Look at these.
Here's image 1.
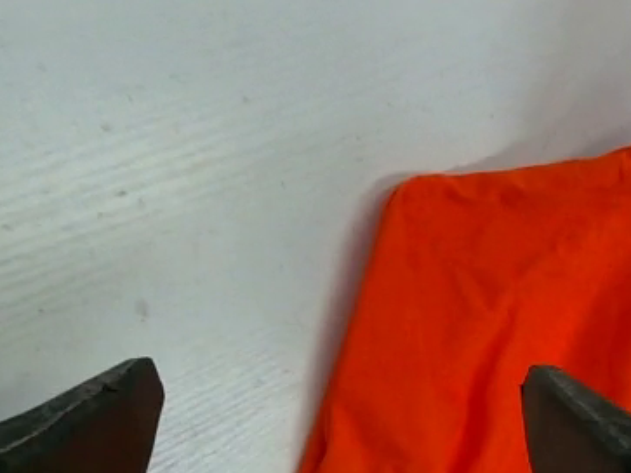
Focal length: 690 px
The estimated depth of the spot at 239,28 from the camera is 11.1 in.
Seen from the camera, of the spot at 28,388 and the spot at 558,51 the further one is the spot at 558,51.
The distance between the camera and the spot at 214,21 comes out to 10.8 in.
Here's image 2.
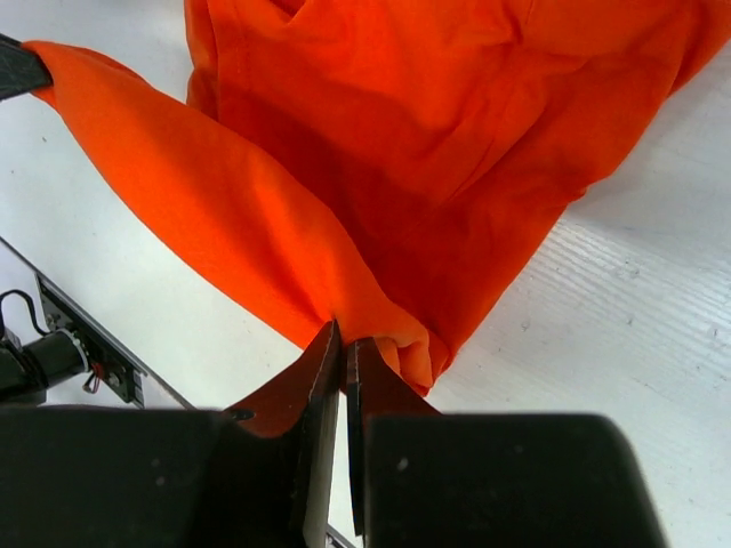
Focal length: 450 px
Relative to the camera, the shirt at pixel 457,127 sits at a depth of 7.7 in.
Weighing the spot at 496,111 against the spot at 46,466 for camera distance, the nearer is the spot at 46,466.
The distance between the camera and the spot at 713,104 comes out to 6.1 in.
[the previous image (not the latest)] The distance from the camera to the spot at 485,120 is 13.9 in.
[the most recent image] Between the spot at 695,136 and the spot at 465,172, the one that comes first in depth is the spot at 695,136.
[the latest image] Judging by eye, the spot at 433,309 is 9.2 in from the camera.
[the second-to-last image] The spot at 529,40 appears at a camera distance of 14.8 in.
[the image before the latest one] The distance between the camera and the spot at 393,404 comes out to 10.9 in.
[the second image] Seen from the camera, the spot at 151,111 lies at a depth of 7.2 in.
